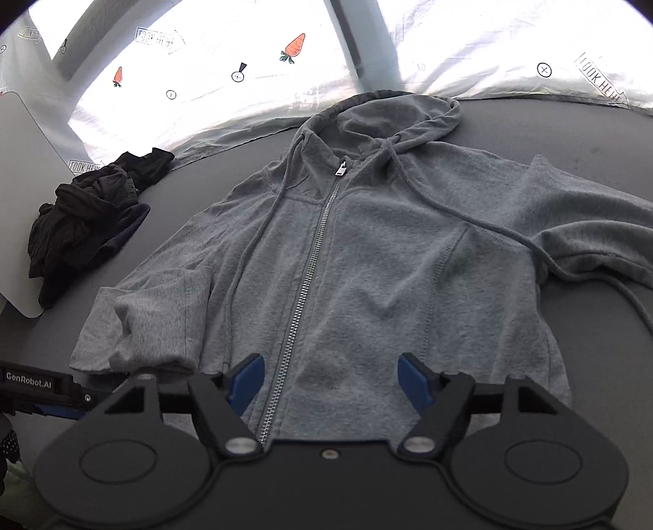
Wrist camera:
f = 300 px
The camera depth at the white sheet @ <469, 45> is 34.3 cm.
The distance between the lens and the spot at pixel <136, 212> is 52.0 cm.
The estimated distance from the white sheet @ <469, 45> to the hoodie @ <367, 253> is 42.6 cm.
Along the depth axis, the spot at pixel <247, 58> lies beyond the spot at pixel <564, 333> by 30.6 cm.
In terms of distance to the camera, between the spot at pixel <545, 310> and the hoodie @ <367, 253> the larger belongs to the hoodie @ <367, 253>.
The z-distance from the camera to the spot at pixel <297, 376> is 18.6 cm.
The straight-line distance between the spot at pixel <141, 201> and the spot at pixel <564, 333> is 82.2 cm.
